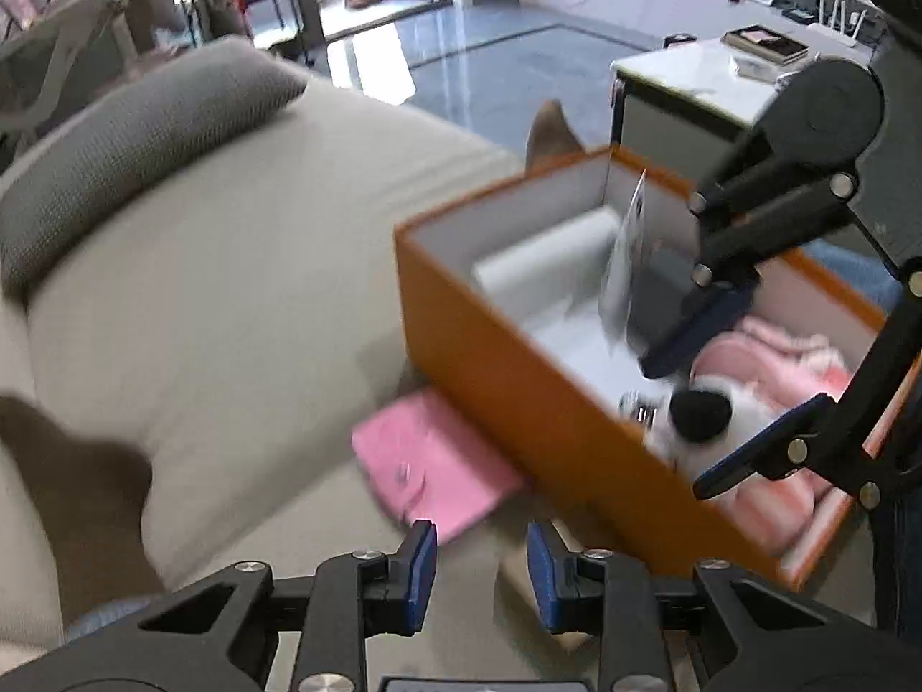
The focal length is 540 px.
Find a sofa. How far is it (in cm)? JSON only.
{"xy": [230, 299], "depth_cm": 44.6}
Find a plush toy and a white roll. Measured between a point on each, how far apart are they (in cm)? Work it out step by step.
Plush toy: pixel (719, 420), depth ≈ 24.6 cm
White roll: pixel (539, 262), depth ≈ 38.8 cm
Offset in the image plane ≈ 13.6 cm
Depth offset = 38.8 − 24.6 = 14.2 cm
Distance = √(offset in the image plane² + depth offset²) = √(13.6² + 14.2²) = 19.7 cm
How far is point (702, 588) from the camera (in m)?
0.09
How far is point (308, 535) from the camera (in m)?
0.32
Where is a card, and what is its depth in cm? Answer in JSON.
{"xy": [625, 262], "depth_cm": 39.0}
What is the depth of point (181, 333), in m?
0.43
